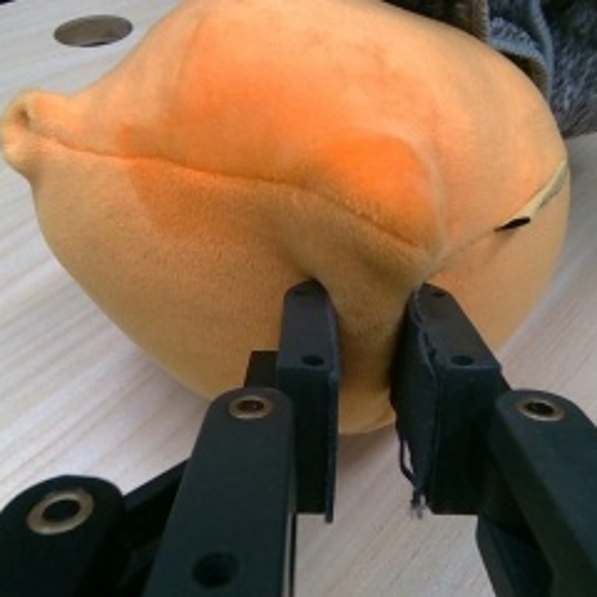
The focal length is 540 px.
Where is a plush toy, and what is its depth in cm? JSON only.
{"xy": [312, 140], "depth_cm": 10.7}
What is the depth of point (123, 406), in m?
0.17
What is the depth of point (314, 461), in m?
0.08
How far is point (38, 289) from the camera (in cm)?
20.1
